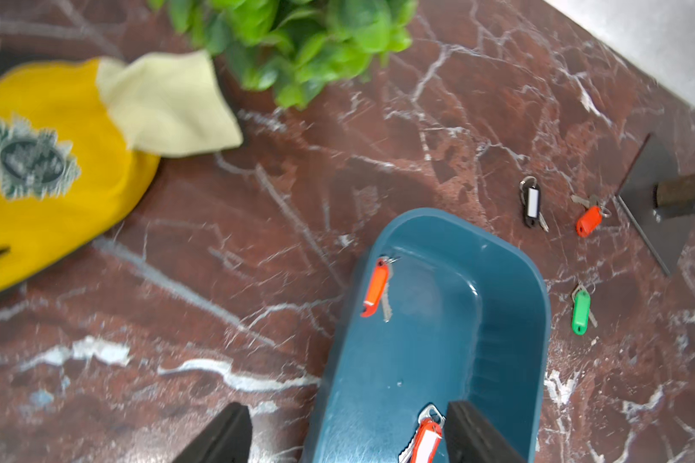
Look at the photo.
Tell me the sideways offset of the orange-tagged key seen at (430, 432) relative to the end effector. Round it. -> Maybe 7 centimetres to the right.
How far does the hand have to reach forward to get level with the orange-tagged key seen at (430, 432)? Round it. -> Around 9 centimetres to go.
